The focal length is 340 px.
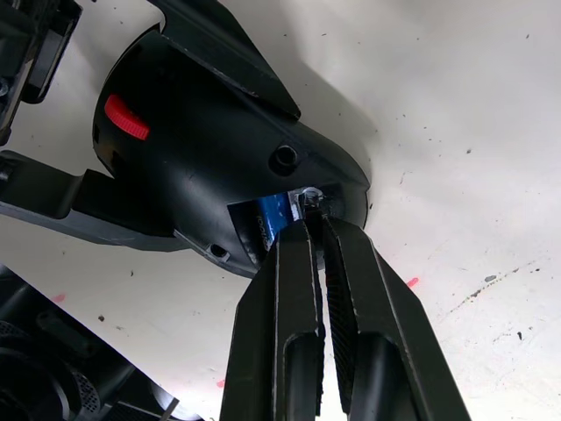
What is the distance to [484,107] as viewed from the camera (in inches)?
4.46

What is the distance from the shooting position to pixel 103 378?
32.7cm

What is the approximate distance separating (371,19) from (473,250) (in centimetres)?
9.1

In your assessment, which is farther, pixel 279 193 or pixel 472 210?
pixel 472 210

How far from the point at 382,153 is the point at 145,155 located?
83mm

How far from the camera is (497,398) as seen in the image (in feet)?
0.50

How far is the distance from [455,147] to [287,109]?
0.199 feet

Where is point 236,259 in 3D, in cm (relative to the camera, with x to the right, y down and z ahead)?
(-1.5, 1.8, 12.3)

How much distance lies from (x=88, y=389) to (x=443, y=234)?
1.134 ft

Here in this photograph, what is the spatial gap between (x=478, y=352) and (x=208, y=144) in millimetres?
140

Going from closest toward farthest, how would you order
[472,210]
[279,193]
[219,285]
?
1. [279,193]
2. [472,210]
3. [219,285]

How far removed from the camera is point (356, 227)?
0.09 m

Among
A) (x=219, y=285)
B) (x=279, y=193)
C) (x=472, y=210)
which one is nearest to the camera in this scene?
(x=279, y=193)

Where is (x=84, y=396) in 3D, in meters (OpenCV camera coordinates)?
(-0.184, 0.178, 0.324)

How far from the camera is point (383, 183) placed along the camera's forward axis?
0.13 m

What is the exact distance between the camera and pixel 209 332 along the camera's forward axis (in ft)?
0.56

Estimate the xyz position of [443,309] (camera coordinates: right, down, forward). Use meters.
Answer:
(0.068, 0.042, 0.141)

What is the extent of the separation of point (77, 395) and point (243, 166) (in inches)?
13.26

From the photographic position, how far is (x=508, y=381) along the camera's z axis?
0.487ft

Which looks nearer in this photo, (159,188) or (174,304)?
(159,188)

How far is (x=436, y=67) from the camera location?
0.11 metres

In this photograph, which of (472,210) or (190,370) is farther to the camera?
(190,370)

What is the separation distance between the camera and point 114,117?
114 mm
